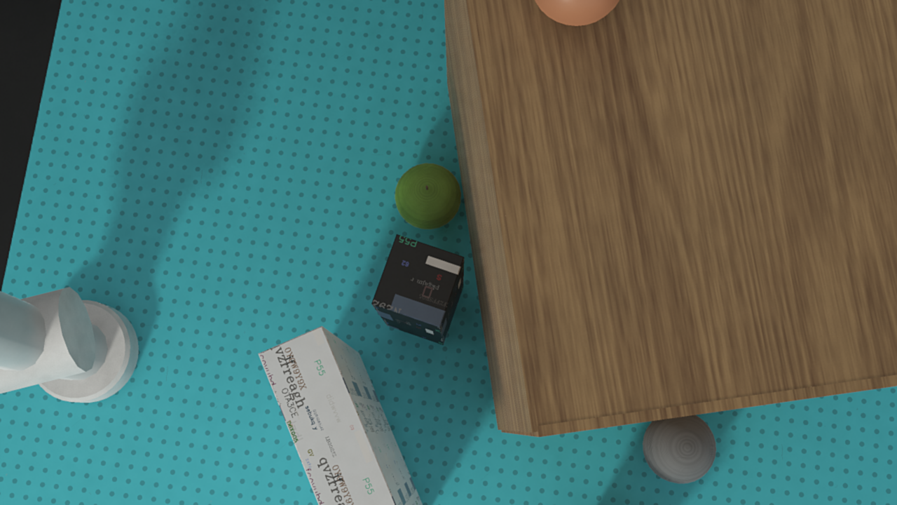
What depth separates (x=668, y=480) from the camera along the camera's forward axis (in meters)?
0.986

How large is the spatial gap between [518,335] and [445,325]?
0.392 m

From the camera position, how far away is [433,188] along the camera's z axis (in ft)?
3.342

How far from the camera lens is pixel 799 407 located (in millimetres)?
1039

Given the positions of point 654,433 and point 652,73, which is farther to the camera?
point 654,433

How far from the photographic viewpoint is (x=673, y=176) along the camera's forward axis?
1.893 ft

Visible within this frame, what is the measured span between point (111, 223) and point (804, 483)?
805mm

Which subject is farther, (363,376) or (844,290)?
(363,376)

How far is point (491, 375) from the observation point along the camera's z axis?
100.7 centimetres

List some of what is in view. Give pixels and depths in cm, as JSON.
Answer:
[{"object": "box", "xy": [420, 289], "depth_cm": 87.0}]

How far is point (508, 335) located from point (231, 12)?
657mm

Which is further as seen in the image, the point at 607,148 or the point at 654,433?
the point at 654,433

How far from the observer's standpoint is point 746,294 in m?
0.564

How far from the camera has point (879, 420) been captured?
103.6cm

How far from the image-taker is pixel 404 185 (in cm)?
102.7

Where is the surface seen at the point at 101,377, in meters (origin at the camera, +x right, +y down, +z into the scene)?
(-0.365, 0.132, 1.018)

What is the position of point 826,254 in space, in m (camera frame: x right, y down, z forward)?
(0.222, 0.001, 0.568)

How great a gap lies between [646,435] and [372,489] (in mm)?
360
